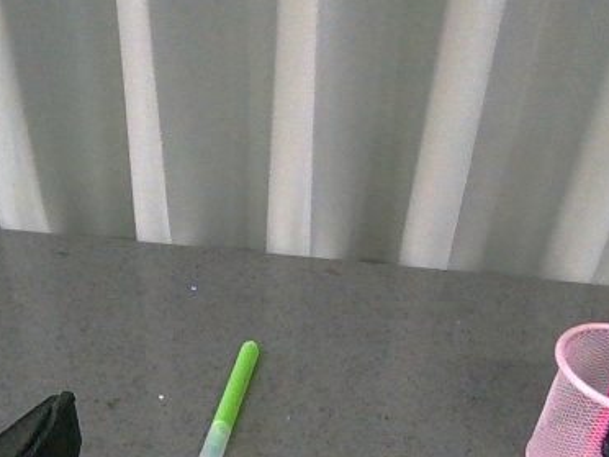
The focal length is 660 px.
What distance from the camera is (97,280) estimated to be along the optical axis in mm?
636

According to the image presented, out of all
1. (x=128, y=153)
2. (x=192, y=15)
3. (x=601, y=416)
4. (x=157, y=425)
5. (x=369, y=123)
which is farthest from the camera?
(x=128, y=153)

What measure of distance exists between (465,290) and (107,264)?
365mm

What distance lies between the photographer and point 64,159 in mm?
698

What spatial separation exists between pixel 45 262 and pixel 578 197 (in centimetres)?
54.7

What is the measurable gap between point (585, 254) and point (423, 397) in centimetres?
28.1

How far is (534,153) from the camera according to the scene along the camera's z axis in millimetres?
670

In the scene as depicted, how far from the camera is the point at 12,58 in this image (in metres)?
0.620

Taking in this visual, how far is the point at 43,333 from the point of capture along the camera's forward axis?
55.5 cm

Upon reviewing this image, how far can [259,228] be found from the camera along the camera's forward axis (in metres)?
0.716

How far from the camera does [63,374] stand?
0.508 meters

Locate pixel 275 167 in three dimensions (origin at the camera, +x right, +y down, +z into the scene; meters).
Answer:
(-0.029, -0.060, 0.664)

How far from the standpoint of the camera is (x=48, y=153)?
0.682 m

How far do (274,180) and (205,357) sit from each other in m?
0.211

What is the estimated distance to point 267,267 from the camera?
2.232 feet

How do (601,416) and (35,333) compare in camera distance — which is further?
(35,333)

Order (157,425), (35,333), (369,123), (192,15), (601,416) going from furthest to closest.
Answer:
(369,123) > (192,15) > (35,333) > (157,425) > (601,416)

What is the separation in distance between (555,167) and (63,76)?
0.506 meters

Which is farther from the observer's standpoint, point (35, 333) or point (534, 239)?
point (534, 239)

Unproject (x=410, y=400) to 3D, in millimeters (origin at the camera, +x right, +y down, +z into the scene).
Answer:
(83, 135, 508)

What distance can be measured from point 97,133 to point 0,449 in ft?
2.141

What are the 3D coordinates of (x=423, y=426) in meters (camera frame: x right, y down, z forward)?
(0.089, 0.148, 0.483)
